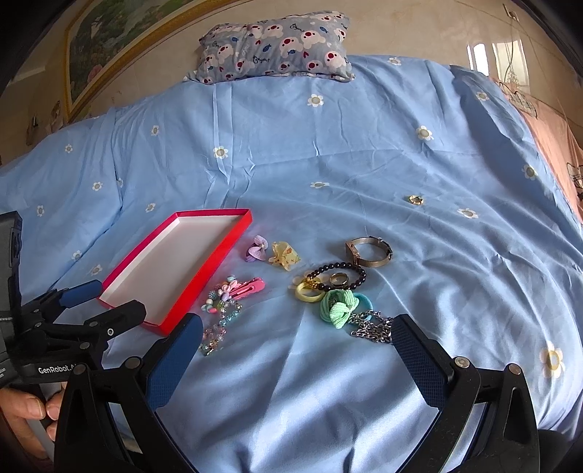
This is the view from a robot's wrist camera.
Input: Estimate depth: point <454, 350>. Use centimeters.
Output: 14.7
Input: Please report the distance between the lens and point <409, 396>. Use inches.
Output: 5.1
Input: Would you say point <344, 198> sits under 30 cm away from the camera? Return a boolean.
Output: False
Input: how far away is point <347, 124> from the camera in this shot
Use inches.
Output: 21.5
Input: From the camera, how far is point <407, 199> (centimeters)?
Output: 40.2
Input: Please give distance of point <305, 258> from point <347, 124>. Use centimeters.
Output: 44.7
